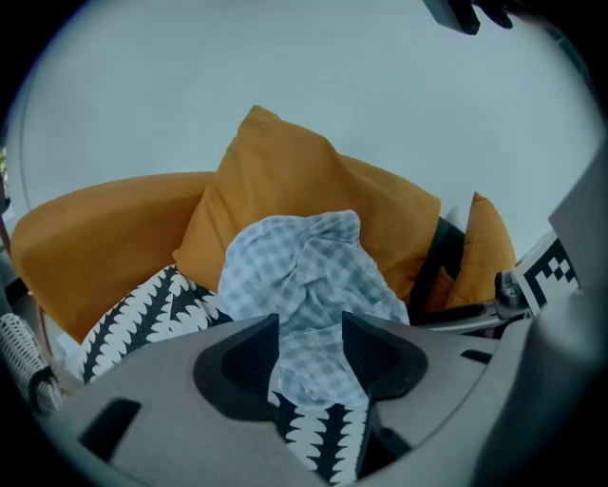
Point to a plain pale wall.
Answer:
[285, 76]

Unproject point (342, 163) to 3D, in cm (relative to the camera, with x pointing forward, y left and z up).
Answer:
(24.2, -6.2, 15.1)

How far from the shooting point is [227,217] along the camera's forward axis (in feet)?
0.722

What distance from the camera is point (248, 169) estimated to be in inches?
9.01

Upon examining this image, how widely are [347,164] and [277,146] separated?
0.134 meters

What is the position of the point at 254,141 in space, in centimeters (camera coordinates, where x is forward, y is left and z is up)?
(23.1, 10.4, 19.8)

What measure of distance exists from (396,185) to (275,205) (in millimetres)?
238

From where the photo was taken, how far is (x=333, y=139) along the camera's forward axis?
47.7cm

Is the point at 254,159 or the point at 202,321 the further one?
the point at 254,159

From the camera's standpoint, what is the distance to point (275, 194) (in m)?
0.228

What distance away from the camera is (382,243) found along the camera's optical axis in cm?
23.8

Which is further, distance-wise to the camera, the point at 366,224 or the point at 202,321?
the point at 366,224

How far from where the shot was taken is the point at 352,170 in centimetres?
24.8

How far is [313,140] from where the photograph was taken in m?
0.233

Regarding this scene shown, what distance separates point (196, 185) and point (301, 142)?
215 mm

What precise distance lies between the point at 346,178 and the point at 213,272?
10.95 inches

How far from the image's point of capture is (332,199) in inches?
9.30
